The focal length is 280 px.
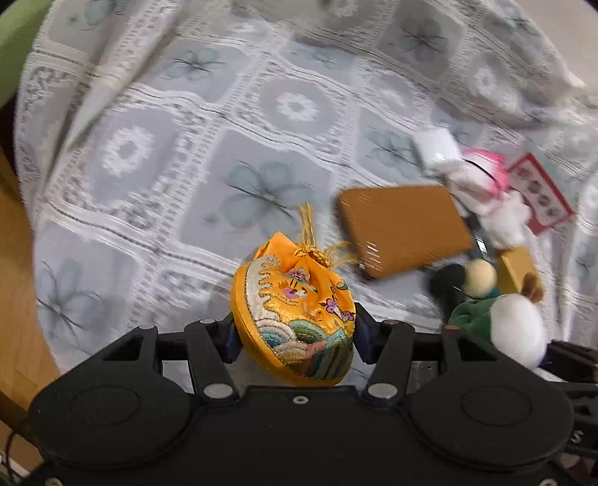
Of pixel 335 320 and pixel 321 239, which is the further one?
pixel 321 239

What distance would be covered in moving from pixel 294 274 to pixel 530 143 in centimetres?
44.1

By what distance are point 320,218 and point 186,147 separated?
117mm

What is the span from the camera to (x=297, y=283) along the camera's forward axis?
0.407 ft

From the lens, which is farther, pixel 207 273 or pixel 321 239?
pixel 321 239

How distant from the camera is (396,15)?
0.268 metres

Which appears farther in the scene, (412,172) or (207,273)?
(412,172)

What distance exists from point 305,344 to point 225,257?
90 millimetres

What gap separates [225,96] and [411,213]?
0.653 feet

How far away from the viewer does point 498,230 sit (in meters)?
0.261

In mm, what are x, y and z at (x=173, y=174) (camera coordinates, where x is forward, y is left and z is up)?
(180, 92, 50)

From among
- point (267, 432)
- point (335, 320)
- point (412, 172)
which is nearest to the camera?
point (267, 432)

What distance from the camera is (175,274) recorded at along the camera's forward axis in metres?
0.162

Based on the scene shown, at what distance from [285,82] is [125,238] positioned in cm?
22.8

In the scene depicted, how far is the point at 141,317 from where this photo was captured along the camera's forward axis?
14.7 centimetres

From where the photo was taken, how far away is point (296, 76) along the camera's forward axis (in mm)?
282

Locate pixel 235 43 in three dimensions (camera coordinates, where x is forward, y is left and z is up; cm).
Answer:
(26.4, 8.0, 24.0)

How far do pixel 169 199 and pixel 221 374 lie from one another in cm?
14.3

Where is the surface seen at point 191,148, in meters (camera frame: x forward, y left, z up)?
(0.191, 0.084, 0.072)

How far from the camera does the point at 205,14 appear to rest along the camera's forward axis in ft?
0.853

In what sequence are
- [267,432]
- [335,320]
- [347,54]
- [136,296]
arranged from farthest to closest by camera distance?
1. [347,54]
2. [136,296]
3. [335,320]
4. [267,432]

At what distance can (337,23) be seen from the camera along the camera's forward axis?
0.303 meters

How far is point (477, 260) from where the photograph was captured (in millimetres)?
236
